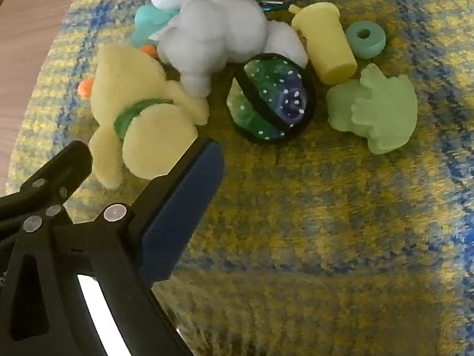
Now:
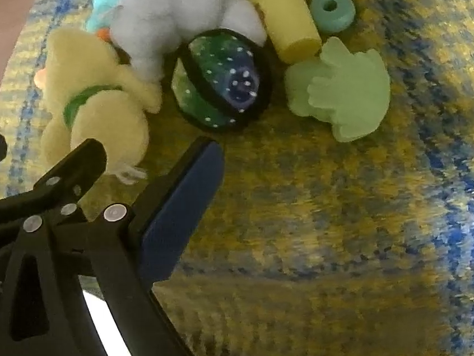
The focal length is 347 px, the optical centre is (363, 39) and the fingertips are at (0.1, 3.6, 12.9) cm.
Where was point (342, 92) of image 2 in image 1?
[378, 111]
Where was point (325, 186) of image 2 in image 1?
[361, 192]
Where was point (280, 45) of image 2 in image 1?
[321, 68]
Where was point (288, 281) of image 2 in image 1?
[323, 276]
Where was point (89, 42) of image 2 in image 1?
[139, 58]
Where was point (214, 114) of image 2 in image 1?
[267, 128]
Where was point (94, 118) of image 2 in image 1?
[151, 129]
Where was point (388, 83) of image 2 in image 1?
[416, 103]
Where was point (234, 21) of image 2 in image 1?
[280, 45]
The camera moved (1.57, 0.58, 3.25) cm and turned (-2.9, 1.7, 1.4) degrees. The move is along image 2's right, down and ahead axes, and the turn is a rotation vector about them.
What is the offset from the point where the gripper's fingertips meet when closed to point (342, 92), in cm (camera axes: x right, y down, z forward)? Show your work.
Match in image 1: (378, 111)
Lens distortion: small
Corrected for the turn = (378, 111) rotated by (2.9, -1.7, -1.4) degrees = (369, 93)
Disparity in x = 369 − 342 = 27 px
Pixels from centre = 369 − 363 = 6 px
Depth = (focal length × move right − pixels from centre × move ahead) ÷ disparity = (347 × 1.57 − 6 × 3.25) ÷ 27 = (544.79 − 19.5) ÷ 27 = 525.29 ÷ 27 = 19.5 cm
Right of the camera = (x − centre x) × depth ÷ focal length = (342 − 363) × 19.5 ÷ 347 = -1.2 cm
Down from the camera = (y − centre y) × depth ÷ focal length = (92 − 39) × 19.5 ÷ 347 = 3.0 cm
From the fingertips = (right, down, depth) − fingertips = (-1.2, 3.0, 19.5) − (0.1, 3.6, 12.9) = (-1.3, -0.6, 6.6) cm
Between the fingers? no
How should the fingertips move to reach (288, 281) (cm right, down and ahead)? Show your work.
Match in image 1: (323, 276)
Lens distortion: too large to triangulate
Depth ≈ 15.1 cm
Right of the camera ≈ -4.1 cm
Down from the camera ≈ 13.1 cm
From the fingertips = (right, down, depth) − fingertips = (-4.1, 13.1, 15.1) − (0.1, 3.6, 12.9) = (-4.2, 9.5, 2.2) cm
Between the fingers? no
